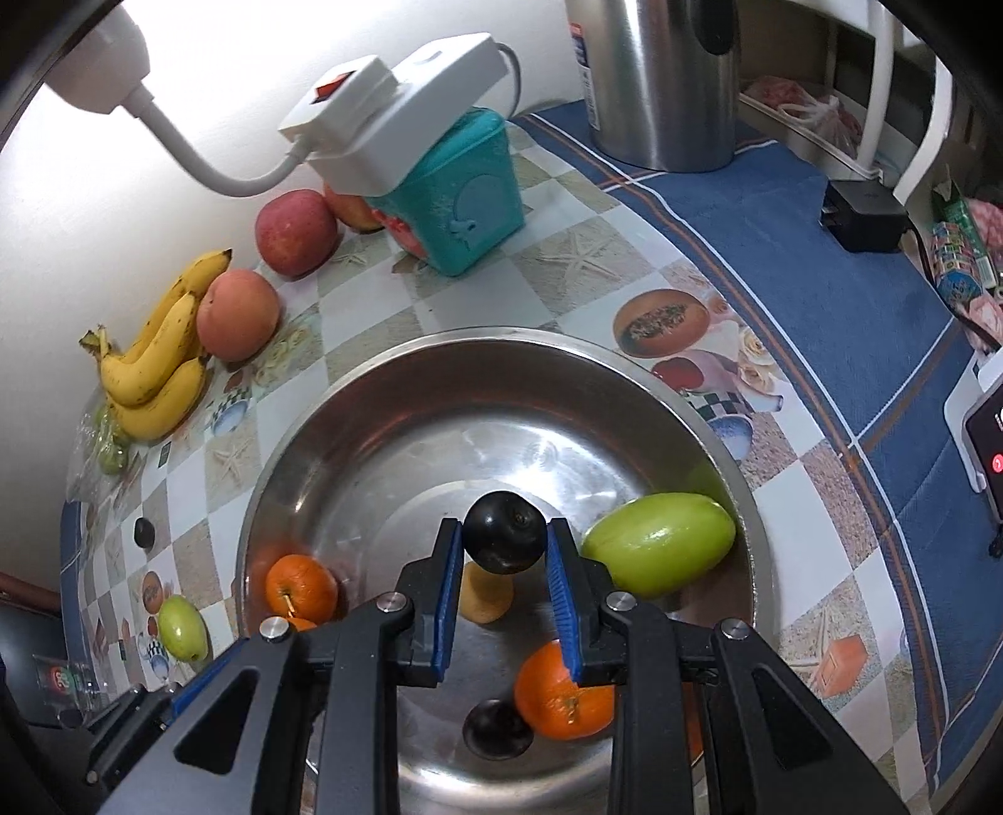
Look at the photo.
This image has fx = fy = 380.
the dark plum width, estimated - 0.027 metres
camera-nearest of the small yellow fruit near <486, 596> and the green fruit near <659, 544> - The green fruit
Euclidean distance the steel bowl near <377, 402> to the dark fruit near <499, 728> - 0.151 metres
nearer to lens (the steel bowl / the dark fruit near <499, 728>) - The dark fruit
